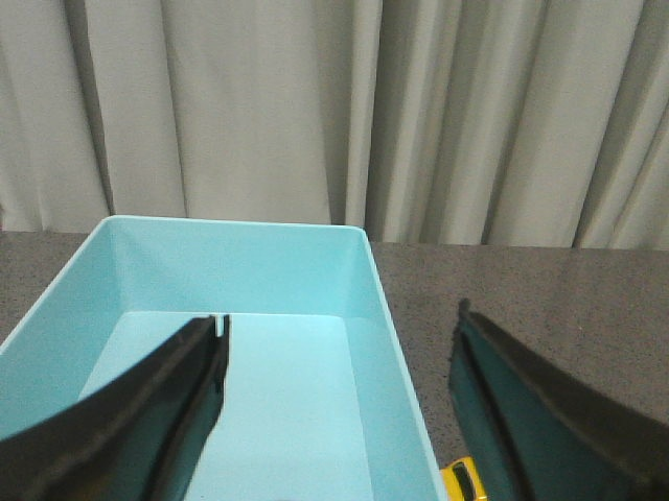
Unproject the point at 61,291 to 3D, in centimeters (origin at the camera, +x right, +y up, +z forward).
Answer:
(-19.6, -4.6, 36.9)

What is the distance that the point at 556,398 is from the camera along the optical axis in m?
0.076

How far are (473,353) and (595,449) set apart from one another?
0.036 metres

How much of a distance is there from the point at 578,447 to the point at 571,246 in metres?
0.747

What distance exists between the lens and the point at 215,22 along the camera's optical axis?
573 mm

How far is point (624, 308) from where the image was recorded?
59.4cm

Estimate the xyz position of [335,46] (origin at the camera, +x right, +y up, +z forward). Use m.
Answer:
(0.000, 0.214, 0.608)

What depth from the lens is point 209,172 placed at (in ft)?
2.115

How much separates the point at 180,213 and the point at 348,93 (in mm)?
258

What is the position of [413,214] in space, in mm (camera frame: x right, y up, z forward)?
(111, 18, 728)

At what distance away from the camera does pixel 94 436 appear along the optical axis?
0.066 metres

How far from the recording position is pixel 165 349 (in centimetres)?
9.1

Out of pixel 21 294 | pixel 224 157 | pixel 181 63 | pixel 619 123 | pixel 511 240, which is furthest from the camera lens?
pixel 511 240

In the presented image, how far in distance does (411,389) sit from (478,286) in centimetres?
34.4

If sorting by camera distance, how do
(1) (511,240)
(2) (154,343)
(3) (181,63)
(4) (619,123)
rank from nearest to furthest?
(2) (154,343), (3) (181,63), (4) (619,123), (1) (511,240)

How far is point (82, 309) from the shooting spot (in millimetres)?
406

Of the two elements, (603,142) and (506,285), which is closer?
(506,285)

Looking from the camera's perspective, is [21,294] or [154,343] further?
[21,294]

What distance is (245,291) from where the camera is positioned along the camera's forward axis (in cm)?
50.7

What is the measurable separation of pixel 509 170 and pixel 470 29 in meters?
0.200

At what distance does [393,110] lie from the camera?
25.89 inches

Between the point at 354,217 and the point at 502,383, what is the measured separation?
1.985 feet

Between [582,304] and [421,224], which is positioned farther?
[421,224]
